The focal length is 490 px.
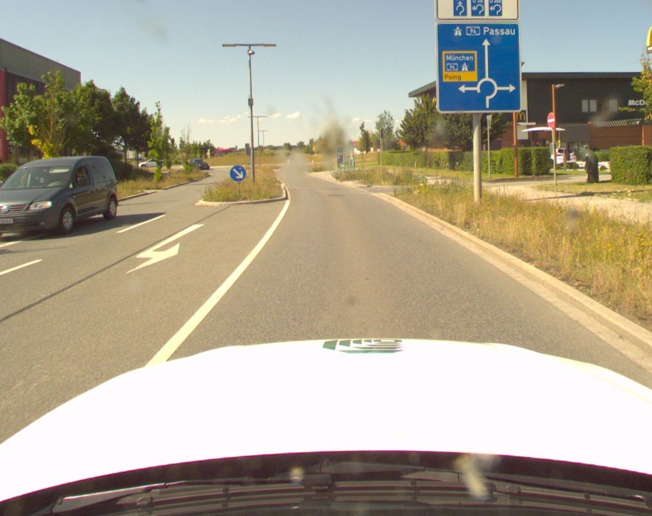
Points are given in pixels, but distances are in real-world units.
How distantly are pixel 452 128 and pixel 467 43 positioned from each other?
20250 millimetres

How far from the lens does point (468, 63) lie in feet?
42.7

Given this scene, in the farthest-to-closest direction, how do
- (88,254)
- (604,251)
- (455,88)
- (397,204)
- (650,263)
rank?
(397,204)
(455,88)
(88,254)
(604,251)
(650,263)

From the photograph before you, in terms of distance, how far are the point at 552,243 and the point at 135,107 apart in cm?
5474

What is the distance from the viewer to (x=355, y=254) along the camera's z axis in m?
7.86

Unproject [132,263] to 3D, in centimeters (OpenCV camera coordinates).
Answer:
(-294, 3, 790)

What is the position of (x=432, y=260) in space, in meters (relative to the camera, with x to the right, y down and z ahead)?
(1.61, 0.01, 7.29)

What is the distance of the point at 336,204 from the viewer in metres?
16.1

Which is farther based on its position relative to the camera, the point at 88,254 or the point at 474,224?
the point at 474,224

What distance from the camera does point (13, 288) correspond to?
6.59 metres

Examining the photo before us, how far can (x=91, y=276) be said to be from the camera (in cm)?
711

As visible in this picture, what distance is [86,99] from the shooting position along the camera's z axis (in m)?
39.4

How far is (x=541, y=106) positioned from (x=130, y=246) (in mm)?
50493

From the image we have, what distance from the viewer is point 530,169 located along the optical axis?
83.9 ft

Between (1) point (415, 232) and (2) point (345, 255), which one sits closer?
(2) point (345, 255)

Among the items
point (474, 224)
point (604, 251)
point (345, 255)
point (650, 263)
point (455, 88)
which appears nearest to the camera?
point (650, 263)

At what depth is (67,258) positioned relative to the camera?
8.66m

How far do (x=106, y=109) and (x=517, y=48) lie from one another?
36.8 meters

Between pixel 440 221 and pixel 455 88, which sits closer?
pixel 440 221

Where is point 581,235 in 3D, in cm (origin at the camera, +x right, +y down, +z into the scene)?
(400, -34, 742)

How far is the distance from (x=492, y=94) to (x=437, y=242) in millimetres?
6803

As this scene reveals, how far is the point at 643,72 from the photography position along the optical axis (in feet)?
51.3

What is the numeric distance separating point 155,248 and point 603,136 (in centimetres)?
5510
